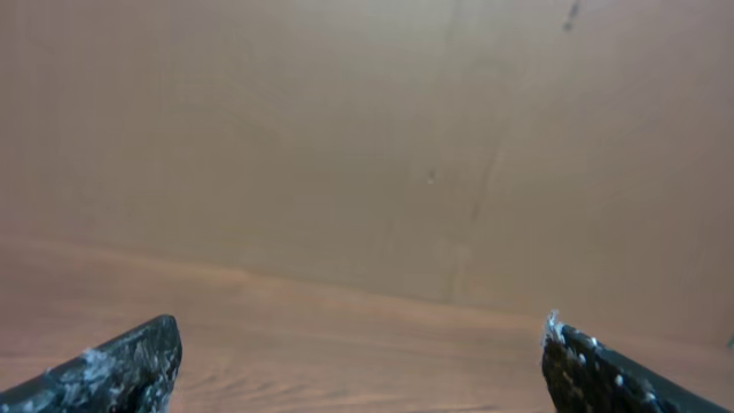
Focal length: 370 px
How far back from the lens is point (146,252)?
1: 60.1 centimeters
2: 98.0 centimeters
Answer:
1
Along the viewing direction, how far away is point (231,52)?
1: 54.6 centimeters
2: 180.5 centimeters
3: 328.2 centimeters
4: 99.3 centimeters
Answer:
1
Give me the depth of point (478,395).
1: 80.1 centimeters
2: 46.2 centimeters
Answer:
2
